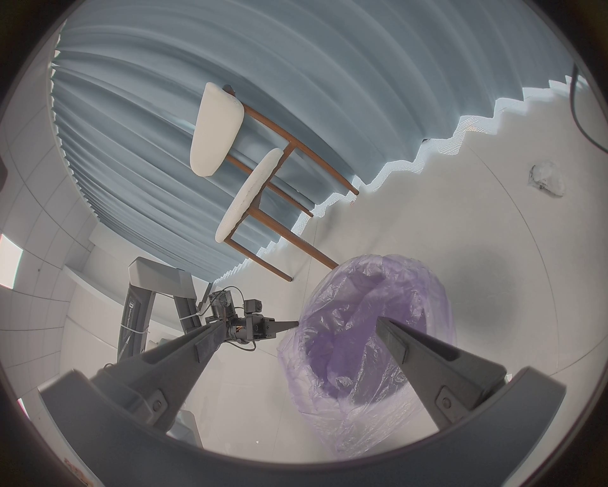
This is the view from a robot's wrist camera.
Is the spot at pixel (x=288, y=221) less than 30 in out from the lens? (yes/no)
no

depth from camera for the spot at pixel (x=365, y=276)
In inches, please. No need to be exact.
I'd estimate 10 in.

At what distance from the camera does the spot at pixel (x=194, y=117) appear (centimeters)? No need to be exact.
The spot at pixel (x=194, y=117) sits about 57 cm away.

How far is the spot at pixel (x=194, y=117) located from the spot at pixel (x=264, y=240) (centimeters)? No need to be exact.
About 97 cm apart.

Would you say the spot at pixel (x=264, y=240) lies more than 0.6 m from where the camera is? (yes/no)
yes

